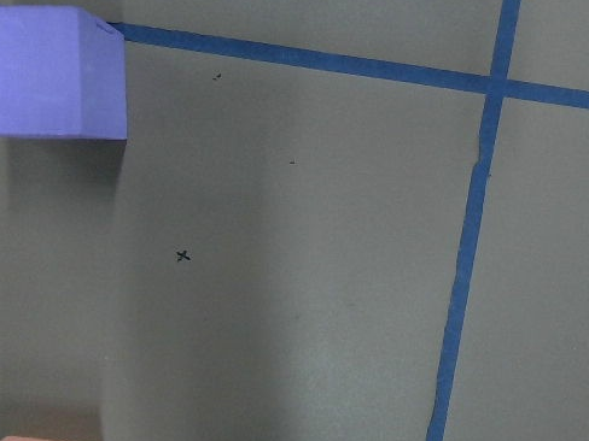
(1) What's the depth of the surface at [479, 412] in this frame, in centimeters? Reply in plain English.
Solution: In camera coordinates, the surface at [479, 412] has a depth of 33.3 cm.
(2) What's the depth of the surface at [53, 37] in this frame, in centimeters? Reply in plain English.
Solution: In camera coordinates, the surface at [53, 37] has a depth of 26.3 cm.
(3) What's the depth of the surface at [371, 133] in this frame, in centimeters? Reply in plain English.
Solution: In camera coordinates, the surface at [371, 133] has a depth of 31.7 cm.
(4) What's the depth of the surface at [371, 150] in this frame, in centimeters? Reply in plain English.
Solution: In camera coordinates, the surface at [371, 150] has a depth of 31.9 cm.
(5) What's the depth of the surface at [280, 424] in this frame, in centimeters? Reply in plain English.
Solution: In camera coordinates, the surface at [280, 424] has a depth of 34.1 cm.
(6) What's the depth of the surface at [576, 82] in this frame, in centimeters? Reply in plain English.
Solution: In camera coordinates, the surface at [576, 82] has a depth of 30.7 cm.
